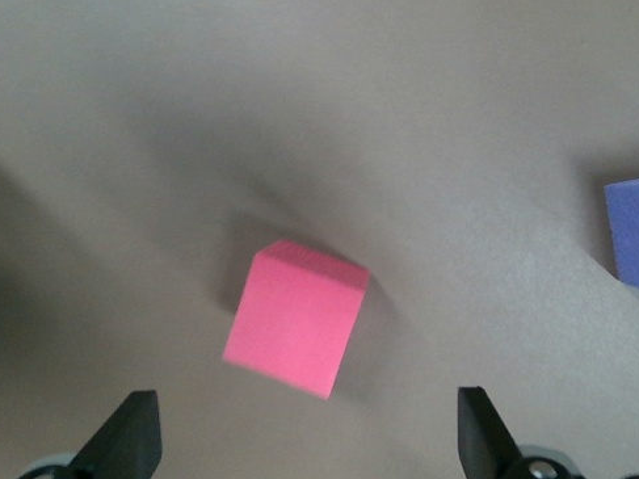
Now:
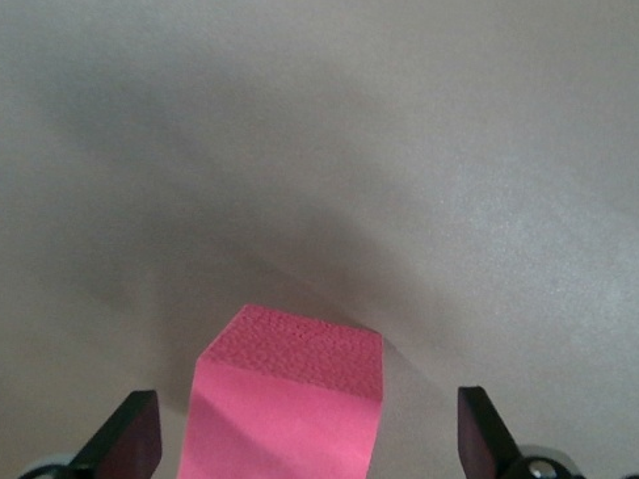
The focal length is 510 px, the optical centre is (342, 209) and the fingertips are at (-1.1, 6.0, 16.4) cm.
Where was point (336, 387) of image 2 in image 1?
[337, 281]
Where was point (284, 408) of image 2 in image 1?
[303, 289]
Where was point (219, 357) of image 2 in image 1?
[268, 255]
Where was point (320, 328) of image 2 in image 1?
[329, 259]
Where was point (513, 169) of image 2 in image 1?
[469, 170]
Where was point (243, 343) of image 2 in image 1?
[281, 253]
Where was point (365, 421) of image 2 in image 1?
[352, 300]
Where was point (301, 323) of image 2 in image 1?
[317, 253]
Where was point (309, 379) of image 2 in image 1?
[320, 275]
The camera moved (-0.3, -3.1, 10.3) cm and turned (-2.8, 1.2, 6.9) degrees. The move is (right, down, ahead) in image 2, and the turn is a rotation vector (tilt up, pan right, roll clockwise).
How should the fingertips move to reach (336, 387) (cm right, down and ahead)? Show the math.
Same point in image 1: (337, 281)
Lens distortion: small
With the camera's turn undone = (337, 281) rotated by (2.8, -1.2, -6.9) degrees = (334, 257)
Parallax in y = 257 - 387 = -130 px
Pixels from centre = 257 - 209 = 48 px
Depth = (focal length × move down - pixels from centre × move ahead) / parallax = (510 × (-3.1) - 48 × 10.3) / (-130) = (-1581 - 494.4) / (-130) = -2075.4 / (-130) = 16.0 cm
Right of the camera = (x - centre x) × depth / focal length = (336 - 342) × 16.0 / 510 = -0.2 cm
Down from the camera = (y - centre y) × depth / focal length = (387 - 209) × 16.0 / 510 = 5.6 cm
From the fingertips = (right, down, depth) - fingertips = (-0.2, 5.6, 16.0) - (-1.1, 6.0, 16.4) = (0.9, -0.4, -0.4) cm
Between the fingers? yes
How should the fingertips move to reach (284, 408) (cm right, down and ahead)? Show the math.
Same point in image 1: (303, 289)
Lens distortion: small
With the camera's turn undone = (303, 289) rotated by (2.8, -1.2, -6.9) degrees = (301, 269)
Parallax in y = 269 - 408 = -139 px
Pixels from centre = 269 - 209 = 60 px
Depth = (focal length × move down - pixels from centre × move ahead) / parallax = (510 × (-3.1) - 60 × 10.3) / (-139) = (-1581 - 618) / (-139) = -2199 / (-139) = 15.8 cm
Right of the camera = (x - centre x) × depth / focal length = (284 - 342) × 15.8 / 510 = -1.8 cm
Down from the camera = (y - centre y) × depth / focal length = (408 - 209) × 15.8 / 510 = 6.2 cm
From the fingertips = (right, down, depth) - fingertips = (-1.8, 6.2, 15.8) - (-1.1, 6.0, 16.4) = (-0.7, 0.2, -0.6) cm
Between the fingers? yes
